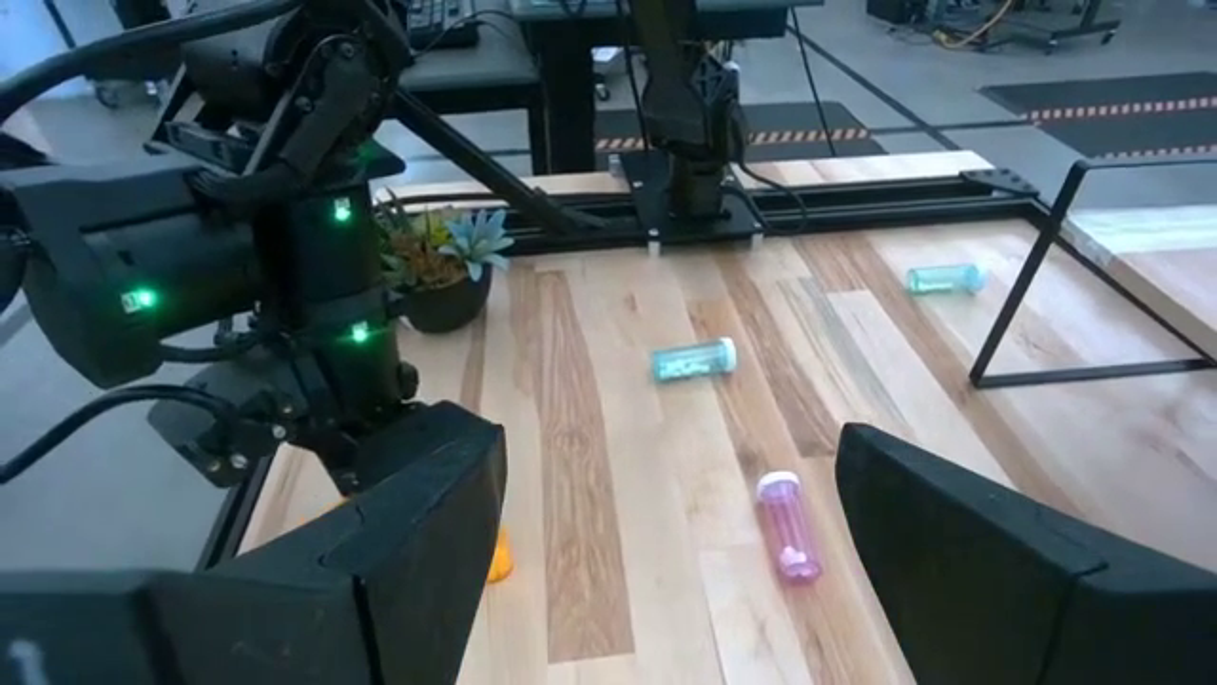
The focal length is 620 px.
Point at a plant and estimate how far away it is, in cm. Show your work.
Location: (480, 240)
Edges: (466, 214), (482, 269)
Size in pixels = √((482 - 466)² + (269 - 214)²) = 57 px
Physical size ≈ 4.6 cm
Depth = focal length · physical size / size in pixels = 620 · 4.6 / 57 = 50.0 cm
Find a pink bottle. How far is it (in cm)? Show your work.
Location: (780, 488)
Edges: (774, 472), (801, 580)
Size in pixels = √((801 - 774)² + (580 - 472)²) = 111 px
Physical size ≈ 6.4 cm
Depth = focal length · physical size / size in pixels = 620 · 6.4 / 111 = 35.7 cm
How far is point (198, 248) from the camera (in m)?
0.224
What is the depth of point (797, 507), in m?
0.384
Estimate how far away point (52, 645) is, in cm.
3.6
